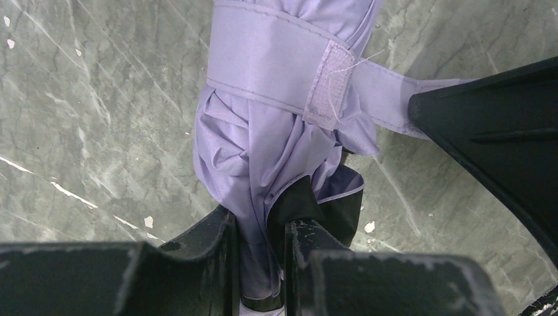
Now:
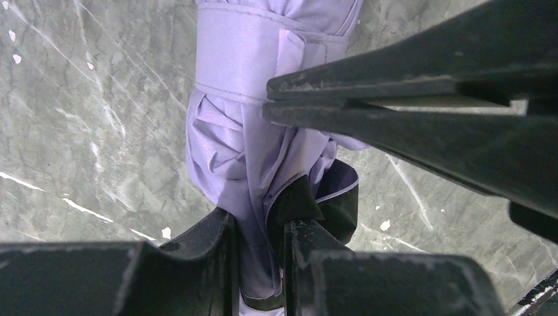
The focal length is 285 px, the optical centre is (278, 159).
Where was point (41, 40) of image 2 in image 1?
[33, 26]
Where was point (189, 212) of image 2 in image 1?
[171, 202]
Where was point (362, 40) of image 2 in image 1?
hidden
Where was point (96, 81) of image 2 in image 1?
[84, 67]
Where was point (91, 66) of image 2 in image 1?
[79, 53]
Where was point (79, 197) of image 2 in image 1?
[66, 182]
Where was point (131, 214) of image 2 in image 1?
[115, 201]
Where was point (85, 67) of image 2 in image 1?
[74, 54]
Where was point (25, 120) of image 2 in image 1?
[17, 104]
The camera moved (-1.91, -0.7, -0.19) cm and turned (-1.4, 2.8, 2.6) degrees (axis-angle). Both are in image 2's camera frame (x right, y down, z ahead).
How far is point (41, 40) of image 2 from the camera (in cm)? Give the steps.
Match in image 1: (33, 26)
Lens distortion: small
With the camera's turn undone = (33, 26) rotated by (1.4, -2.8, -2.6) degrees = (-2, 23)
Disparity in x = -2 - 41 = -43 px
Pixels from centre = -2 - 278 = -280 px
Depth = (focal length * move right - pixels from centre * move ahead) / disparity = (285 * (-1.91) - (-280) * (-0.19)) / (-43) = (-544.35 - 53.2) / (-43) = -597.55 / (-43) = 13.9 cm
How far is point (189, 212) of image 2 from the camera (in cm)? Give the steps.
Match in image 1: (171, 202)
Lens distortion: small
With the camera's turn undone = (171, 202) rotated by (1.4, -2.8, -2.6) degrees = (157, 201)
Disparity in x = 157 - 189 = -32 px
Pixels from centre = 157 - 278 = -121 px
Depth = (focal length * move right - pixels from centre * move ahead) / disparity = (285 * (-1.91) - (-121) * (-0.19)) / (-32) = (-544.35 - 22.99) / (-32) = -567.34 / (-32) = 17.7 cm
